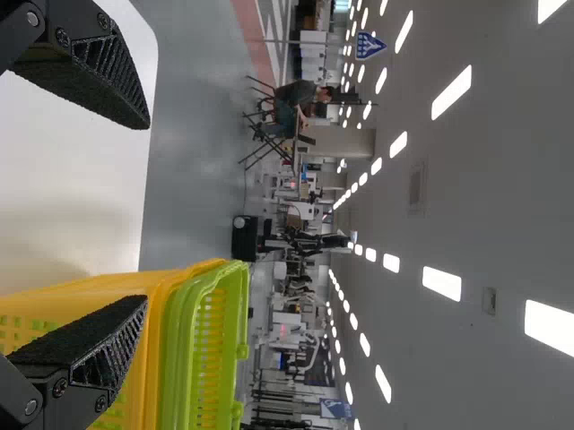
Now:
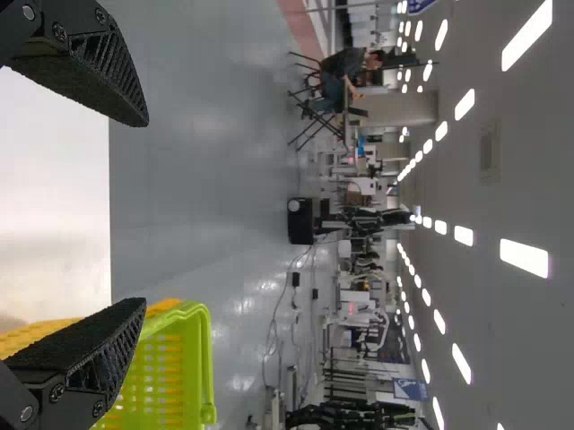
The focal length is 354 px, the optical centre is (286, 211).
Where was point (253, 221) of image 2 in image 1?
[201, 234]
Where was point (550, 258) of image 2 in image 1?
[463, 284]
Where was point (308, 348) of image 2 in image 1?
[240, 368]
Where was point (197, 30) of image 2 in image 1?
[169, 44]
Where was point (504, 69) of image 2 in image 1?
[433, 118]
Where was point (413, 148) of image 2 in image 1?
[349, 179]
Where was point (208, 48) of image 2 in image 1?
[177, 62]
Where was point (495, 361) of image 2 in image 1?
[413, 379]
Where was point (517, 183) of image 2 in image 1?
[439, 217]
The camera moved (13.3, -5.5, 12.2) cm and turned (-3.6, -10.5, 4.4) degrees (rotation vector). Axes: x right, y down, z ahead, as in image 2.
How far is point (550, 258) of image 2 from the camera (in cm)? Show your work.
In image 1: (463, 284)
Lens distortion: small
Without the rotation = (463, 284) rotated by (3.6, 10.5, -4.4) degrees = (556, 251)
Parallax in y = 251 − 258 = -7 px, too small to triangulate
Depth by eye ≈ 330.1 cm
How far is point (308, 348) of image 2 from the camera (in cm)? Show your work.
In image 1: (240, 368)
Lens distortion: small
Without the rotation = (240, 368) rotated by (3.6, 10.5, -4.4) degrees = (316, 342)
Parallax in x = 316 − 308 = 8 px, too small to triangulate
Depth by eye ≈ 580.3 cm
